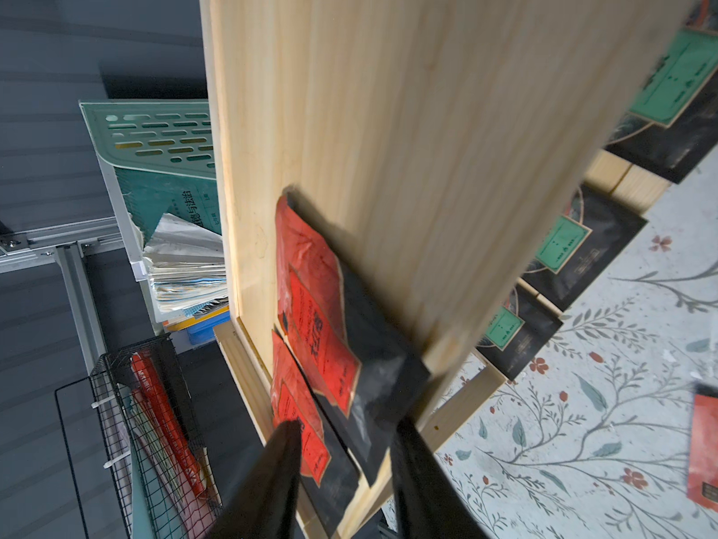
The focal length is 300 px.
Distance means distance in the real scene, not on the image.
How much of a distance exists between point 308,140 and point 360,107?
1.16 inches

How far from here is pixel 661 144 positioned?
16.9 centimetres

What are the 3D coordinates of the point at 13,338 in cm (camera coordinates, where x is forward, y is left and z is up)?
(47.1, 56.2, -10.6)

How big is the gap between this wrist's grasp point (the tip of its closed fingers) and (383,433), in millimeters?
10

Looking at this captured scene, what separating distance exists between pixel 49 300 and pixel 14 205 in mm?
156

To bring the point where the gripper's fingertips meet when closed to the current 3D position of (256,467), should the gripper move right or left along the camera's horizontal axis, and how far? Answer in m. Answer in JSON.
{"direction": "left", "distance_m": 0.023}

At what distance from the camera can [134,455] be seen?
0.365 meters

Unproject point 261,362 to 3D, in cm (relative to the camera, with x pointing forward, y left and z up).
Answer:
(23.0, 7.5, -6.6)

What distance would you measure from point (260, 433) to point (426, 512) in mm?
184

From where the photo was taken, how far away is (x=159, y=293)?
276 mm

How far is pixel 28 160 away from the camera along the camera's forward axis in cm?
38.8

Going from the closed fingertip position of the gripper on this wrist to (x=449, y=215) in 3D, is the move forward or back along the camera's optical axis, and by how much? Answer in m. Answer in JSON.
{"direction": "back", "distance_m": 0.031}

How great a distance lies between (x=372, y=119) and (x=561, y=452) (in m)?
0.344

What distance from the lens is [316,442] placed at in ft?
0.539

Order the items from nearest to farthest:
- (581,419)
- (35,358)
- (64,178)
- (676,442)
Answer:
(676,442) < (581,419) < (64,178) < (35,358)

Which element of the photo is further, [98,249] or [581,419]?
[98,249]

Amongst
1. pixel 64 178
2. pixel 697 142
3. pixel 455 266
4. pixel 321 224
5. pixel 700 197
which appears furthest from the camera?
pixel 64 178

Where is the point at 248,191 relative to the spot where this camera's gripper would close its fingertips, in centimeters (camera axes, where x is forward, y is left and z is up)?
(6.3, 5.7, 8.8)

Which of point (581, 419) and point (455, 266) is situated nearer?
point (455, 266)

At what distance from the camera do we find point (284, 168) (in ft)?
0.391

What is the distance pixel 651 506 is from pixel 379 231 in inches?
12.92

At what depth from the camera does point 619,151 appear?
18.3 centimetres

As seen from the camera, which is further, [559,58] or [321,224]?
[321,224]

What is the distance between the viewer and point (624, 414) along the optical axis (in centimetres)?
24.3

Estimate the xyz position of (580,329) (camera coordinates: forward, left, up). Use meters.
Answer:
(0.251, -0.178, -0.045)

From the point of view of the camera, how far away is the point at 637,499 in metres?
0.252

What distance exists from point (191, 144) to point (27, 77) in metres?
0.171
